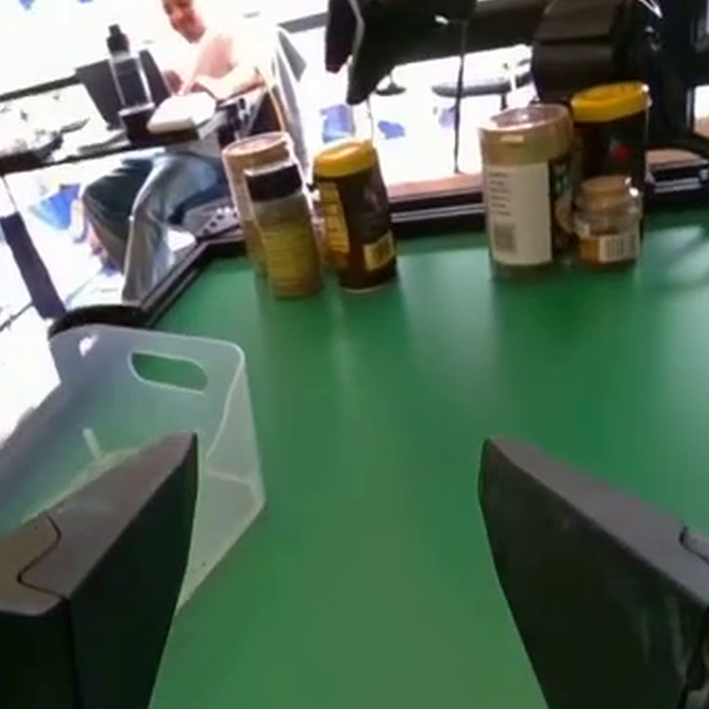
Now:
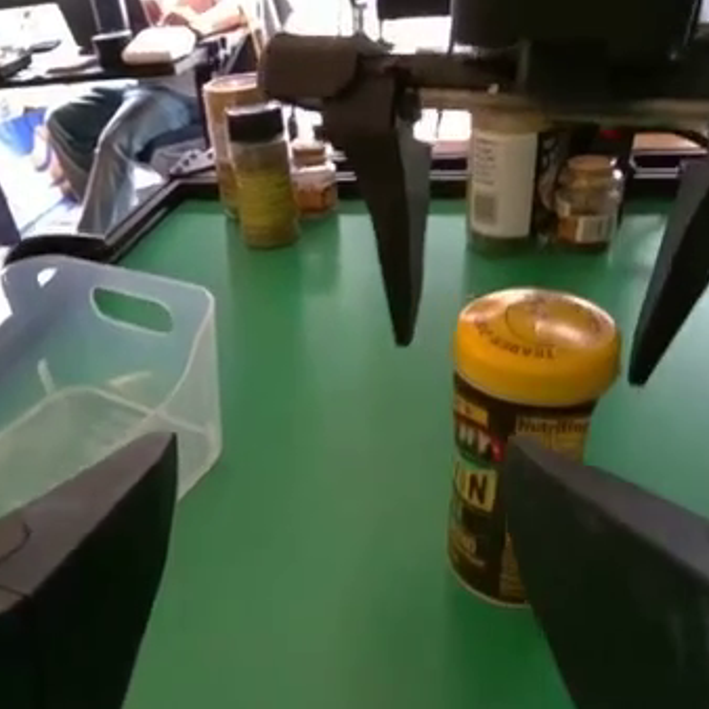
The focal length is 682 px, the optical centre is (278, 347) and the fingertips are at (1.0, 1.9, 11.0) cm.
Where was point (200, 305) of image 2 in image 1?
[231, 360]
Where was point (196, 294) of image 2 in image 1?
[227, 350]
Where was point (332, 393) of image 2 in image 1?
[367, 434]
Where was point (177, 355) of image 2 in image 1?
[213, 411]
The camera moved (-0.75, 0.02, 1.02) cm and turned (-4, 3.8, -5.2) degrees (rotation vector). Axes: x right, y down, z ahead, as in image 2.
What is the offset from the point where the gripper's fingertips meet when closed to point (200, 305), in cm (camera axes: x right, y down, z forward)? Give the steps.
Same point in image 1: (231, 360)
Lens distortion: small
Corrected for the turn = (231, 360) rotated by (4, -3.8, 5.2) degrees = (186, 306)
Parallax in x = 186 - 200 = -14 px
Pixels from centre = 186 - 278 = -92 px
Depth = (focal length × move right - pixels from centre × move ahead) / parallax = (682 × (-0.75) - (-92) × 1.02) / (-14) = (-511.5 - (-93.84)) / (-14) = -417.66 / (-14) = 29.8 cm
Right of the camera = (x - centre x) × depth / focal length = (200 - 278) × 29.8 / 682 = -3.4 cm
Down from the camera = (y - centre y) × depth / focal length = (305 - 347) × 29.8 / 682 = -1.8 cm
Offset = (right, down, depth) - fingertips = (-3.4, -1.8, 29.8) - (1.0, 1.9, 11.0) = (-4.4, -3.7, 18.8) cm
If I closed now, would that point be between the fingertips? no
